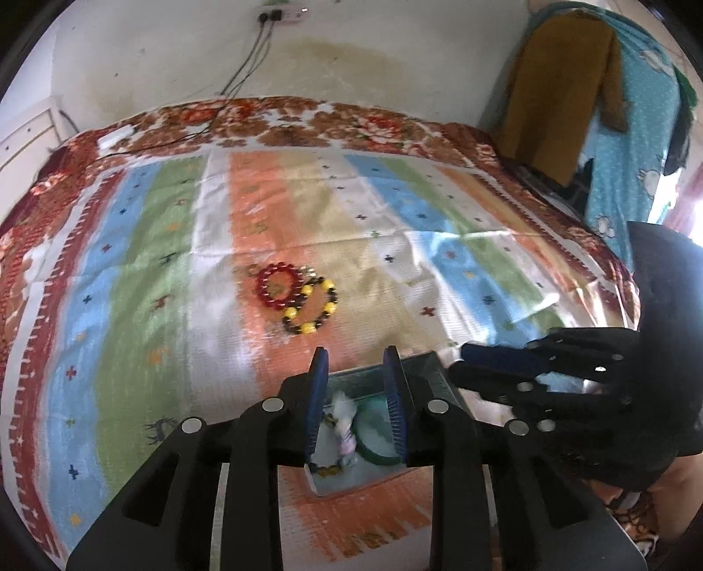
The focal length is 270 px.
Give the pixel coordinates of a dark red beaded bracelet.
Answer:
(279,286)

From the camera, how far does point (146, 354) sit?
0.22 meters

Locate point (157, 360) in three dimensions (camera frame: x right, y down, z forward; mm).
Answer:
(-205, 73, 217)

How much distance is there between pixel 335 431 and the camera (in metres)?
0.22

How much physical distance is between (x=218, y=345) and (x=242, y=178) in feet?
1.31

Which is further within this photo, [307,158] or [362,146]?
[362,146]

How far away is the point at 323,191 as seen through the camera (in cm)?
52.4

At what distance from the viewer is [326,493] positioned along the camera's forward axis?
0.588 feet

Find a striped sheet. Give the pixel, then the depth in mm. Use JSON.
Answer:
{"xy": [145, 272], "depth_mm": 287}

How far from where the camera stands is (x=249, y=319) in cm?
29.0

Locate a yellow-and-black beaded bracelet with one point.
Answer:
[312,310]

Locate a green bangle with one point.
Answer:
[374, 453]

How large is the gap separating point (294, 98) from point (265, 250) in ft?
2.65

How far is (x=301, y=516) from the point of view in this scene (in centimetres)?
15.9

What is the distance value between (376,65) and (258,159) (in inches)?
28.29

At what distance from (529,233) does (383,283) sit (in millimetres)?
586

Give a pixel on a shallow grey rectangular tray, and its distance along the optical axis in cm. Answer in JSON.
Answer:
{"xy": [433, 365], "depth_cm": 23.3}

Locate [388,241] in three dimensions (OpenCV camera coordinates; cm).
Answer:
(5.3, -8.2, 44.6)

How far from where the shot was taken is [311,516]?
161 millimetres

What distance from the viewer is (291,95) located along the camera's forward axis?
822 mm

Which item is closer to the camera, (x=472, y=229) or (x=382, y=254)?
(x=382, y=254)

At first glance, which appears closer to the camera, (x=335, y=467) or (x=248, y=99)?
(x=335, y=467)
